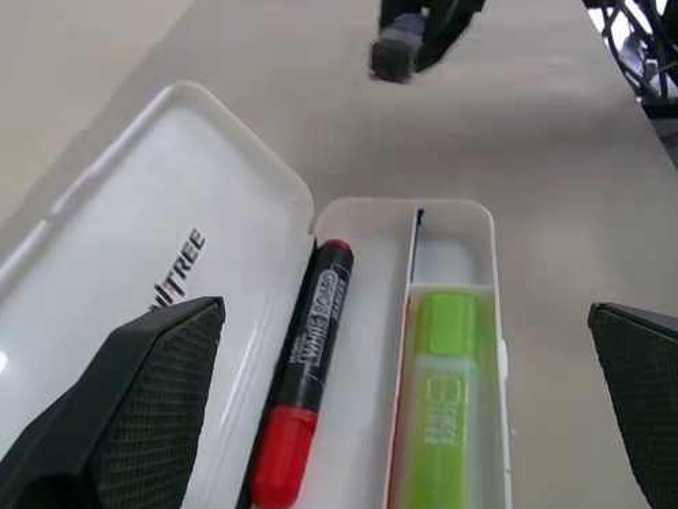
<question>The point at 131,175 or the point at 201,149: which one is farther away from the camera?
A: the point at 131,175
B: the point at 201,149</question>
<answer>B</answer>
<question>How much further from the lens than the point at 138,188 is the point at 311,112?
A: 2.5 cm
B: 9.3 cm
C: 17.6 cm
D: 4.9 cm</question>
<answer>C</answer>
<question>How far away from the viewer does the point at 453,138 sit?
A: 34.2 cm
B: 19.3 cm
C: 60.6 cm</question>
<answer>A</answer>
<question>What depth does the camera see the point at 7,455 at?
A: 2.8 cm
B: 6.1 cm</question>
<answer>B</answer>
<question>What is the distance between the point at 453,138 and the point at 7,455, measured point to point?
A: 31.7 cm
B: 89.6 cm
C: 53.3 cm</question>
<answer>A</answer>
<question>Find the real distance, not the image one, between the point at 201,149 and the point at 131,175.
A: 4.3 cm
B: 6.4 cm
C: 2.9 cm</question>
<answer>A</answer>
